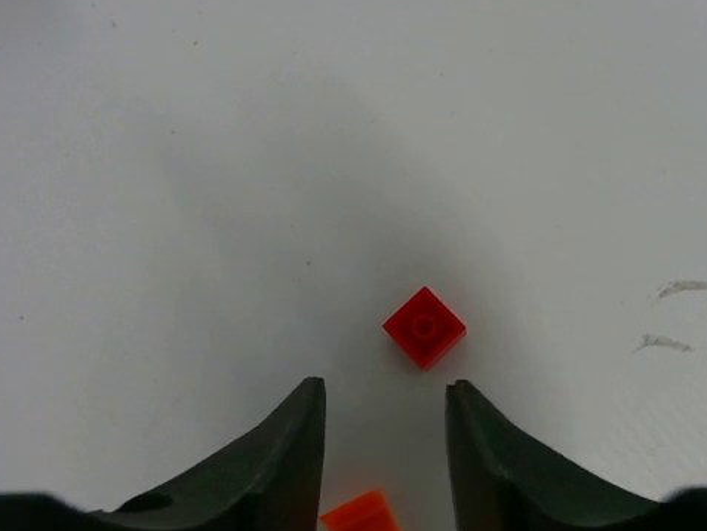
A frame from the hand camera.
How far from the camera would you say the spot at [323, 273] is, in mm? Number only. 171
Would you say the spot at [157, 370] lies more than 100 millimeters from where the camera is? Yes or no? yes
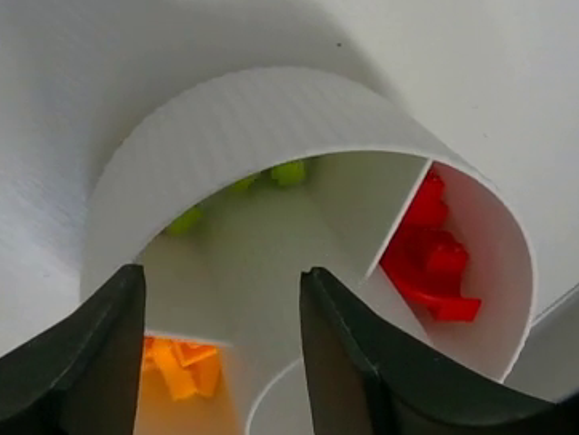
How far from the camera would you say the spot at [15, 264] is, in mm? Number only. 256
Would you say the spot at [434, 311] lies more than 400 millimeters from where the camera is? Yes or no? no
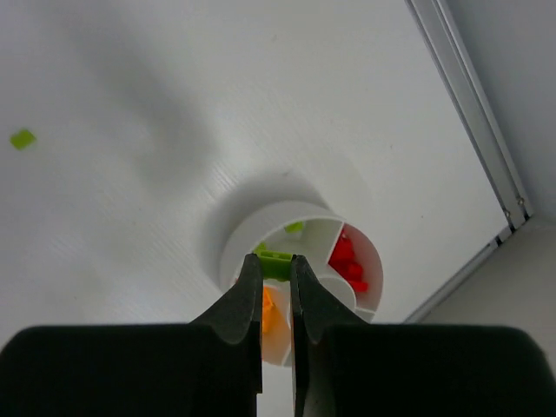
How far from the camera would you say the spot at [171, 240] is, in mm? Number only. 347
Would you say the spot at [418, 198] lies more than 1000 millimeters from where the camera is? Yes or no? no
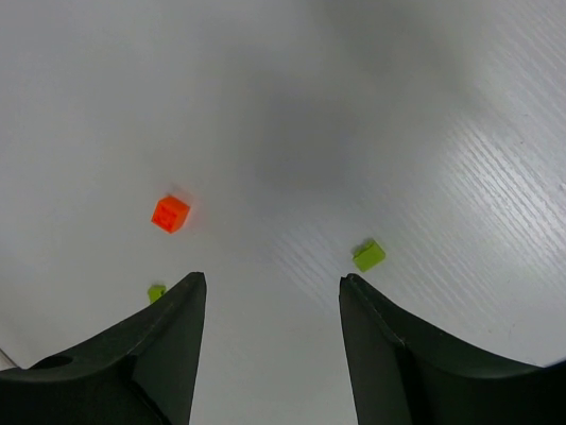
How far from the camera would you say the spot at [74, 235] is, in mm? Number only. 300
Would you say the spot at [423, 85] lies more than 410 millimeters from where the camera is? Yes or no? no
